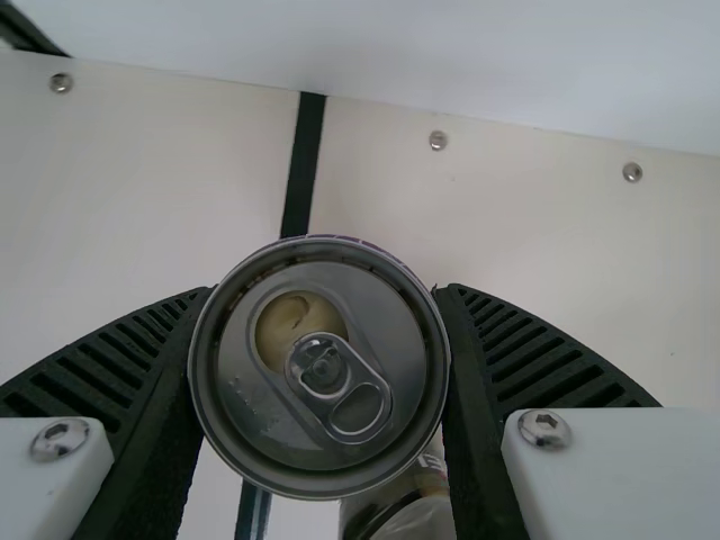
1. Camera-wise, point x=323, y=469 or point x=92, y=244, which is closer?
point x=323, y=469
2. Need depth of point x=60, y=73 from the camera.
29.1 cm
3. Give me the range from the camera to point x=163, y=318.
10.0 cm
4. I want to know how far point x=286, y=502 is from the camera.
28.2 cm
